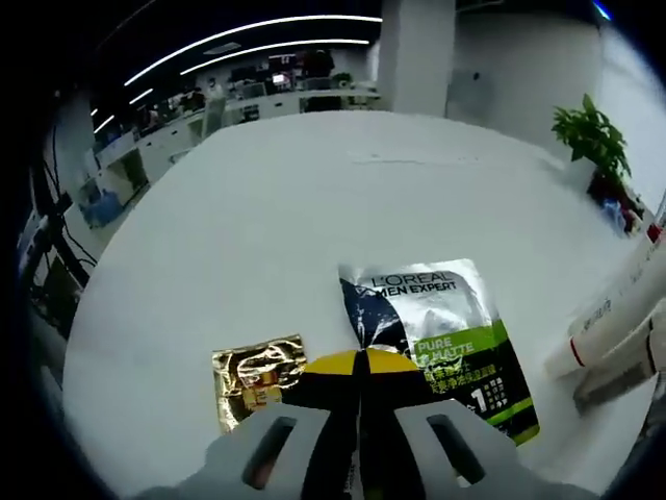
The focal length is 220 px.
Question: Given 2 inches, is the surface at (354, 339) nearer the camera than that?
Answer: nope

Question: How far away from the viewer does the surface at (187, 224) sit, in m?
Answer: 0.212 metres

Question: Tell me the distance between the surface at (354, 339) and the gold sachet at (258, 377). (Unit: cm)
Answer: 6.6 centimetres

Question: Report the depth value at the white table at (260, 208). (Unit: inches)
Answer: 9.1 inches

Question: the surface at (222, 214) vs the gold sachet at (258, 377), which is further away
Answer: the surface at (222, 214)

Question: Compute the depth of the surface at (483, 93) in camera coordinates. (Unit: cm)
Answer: 182.9 centimetres

